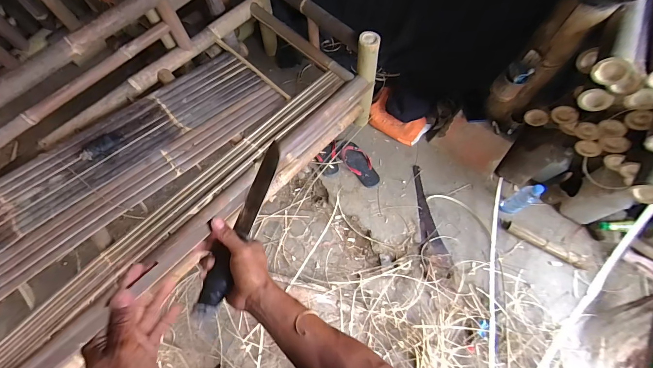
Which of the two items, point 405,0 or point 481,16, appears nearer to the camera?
point 481,16

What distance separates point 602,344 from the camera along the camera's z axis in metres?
1.03

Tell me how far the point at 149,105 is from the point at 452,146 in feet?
3.84

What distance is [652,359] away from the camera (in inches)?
36.46

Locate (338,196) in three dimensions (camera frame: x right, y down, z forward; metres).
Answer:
(0.050, 0.052, 1.346)

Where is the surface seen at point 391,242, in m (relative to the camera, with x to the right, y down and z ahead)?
(0.265, 0.239, 1.300)

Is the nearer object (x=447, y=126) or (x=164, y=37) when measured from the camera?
(x=164, y=37)

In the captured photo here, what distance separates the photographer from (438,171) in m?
1.36

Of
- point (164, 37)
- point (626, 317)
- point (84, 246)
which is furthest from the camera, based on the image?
point (84, 246)

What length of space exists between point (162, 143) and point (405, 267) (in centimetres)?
99.4

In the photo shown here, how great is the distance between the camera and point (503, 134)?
1.19 meters

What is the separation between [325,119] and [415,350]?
83.7cm

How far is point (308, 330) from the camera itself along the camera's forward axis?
0.40 metres

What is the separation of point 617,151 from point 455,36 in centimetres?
65.6

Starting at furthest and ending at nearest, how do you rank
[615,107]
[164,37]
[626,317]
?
1. [164,37]
2. [626,317]
3. [615,107]

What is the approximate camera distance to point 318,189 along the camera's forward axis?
54.61 inches

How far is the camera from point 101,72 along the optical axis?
1.10 meters

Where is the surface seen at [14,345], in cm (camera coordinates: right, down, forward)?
(-88.1, 45.6, 90.6)

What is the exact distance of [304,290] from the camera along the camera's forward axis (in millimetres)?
1200

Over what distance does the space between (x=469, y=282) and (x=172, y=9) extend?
145.2 centimetres

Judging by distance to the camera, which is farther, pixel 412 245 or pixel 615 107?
pixel 412 245

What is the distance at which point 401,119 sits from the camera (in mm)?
1378

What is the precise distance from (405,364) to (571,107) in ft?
3.17
